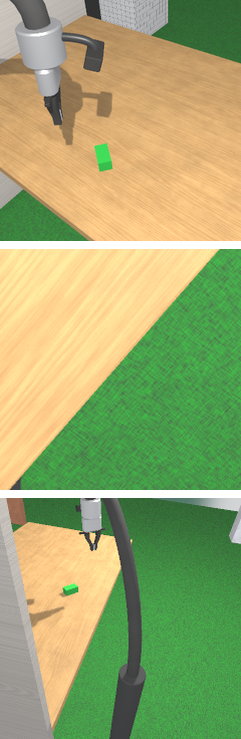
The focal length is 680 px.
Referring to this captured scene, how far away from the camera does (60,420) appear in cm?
38.6

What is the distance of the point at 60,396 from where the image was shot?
381mm

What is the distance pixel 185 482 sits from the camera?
3.833 feet

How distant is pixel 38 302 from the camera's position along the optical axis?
0.360m

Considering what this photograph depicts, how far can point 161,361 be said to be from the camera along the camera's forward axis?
1082mm
